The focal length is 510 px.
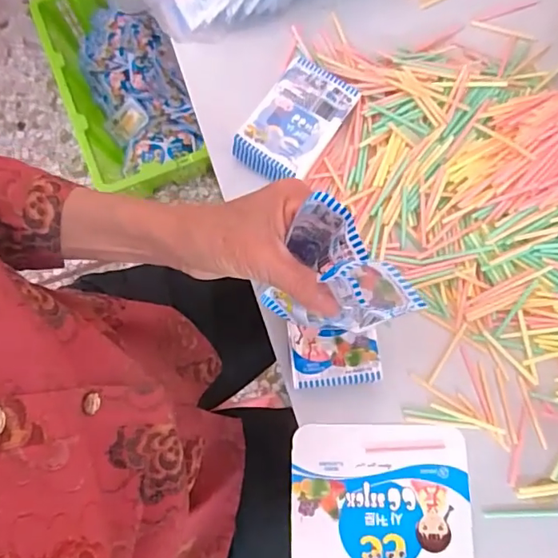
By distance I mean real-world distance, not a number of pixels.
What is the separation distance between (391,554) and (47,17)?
3.769 feet

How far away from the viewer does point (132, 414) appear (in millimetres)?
345

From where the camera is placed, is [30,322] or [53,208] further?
[53,208]

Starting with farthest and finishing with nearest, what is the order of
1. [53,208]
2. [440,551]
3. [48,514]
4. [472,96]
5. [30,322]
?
[472,96]
[440,551]
[53,208]
[30,322]
[48,514]

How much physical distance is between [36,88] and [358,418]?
1116 millimetres

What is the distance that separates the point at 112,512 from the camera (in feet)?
1.065

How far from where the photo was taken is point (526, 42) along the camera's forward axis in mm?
476

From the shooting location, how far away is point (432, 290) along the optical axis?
0.426 meters

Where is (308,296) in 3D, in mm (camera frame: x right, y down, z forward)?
(17, 11, 304)

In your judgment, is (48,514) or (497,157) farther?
(497,157)

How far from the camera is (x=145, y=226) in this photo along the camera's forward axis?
32.2 cm

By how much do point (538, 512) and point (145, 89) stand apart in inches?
40.61

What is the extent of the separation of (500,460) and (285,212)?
267mm

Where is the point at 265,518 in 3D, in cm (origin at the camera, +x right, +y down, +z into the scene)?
(-1.6, 27.0, 57.2)

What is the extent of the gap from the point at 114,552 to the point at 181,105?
3.104ft

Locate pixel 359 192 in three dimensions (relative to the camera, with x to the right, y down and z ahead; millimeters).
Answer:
(70, -76, 442)

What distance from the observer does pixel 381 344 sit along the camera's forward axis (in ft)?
1.391

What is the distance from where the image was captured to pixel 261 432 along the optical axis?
612mm

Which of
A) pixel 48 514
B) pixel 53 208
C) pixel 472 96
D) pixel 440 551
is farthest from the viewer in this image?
pixel 472 96

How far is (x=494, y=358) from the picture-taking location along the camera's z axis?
0.417 metres

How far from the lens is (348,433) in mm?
411

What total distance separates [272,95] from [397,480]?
13.54 inches
